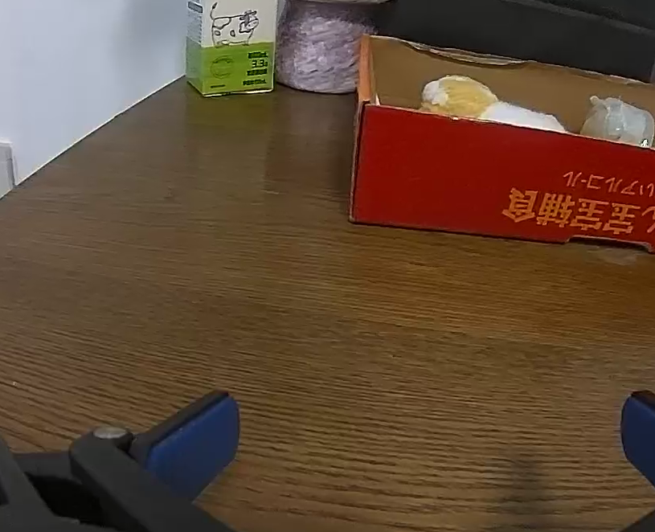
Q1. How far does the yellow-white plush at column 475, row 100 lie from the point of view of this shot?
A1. Its depth is about 0.413 m.

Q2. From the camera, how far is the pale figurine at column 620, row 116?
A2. Its depth is about 0.452 m.

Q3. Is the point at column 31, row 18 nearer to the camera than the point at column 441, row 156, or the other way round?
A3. Closer: the point at column 441, row 156

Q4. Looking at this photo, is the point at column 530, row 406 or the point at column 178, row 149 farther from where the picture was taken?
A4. That's the point at column 178, row 149.

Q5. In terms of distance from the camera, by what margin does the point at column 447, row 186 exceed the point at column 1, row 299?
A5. The gap is 0.067 m.

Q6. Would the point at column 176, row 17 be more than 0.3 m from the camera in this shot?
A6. yes

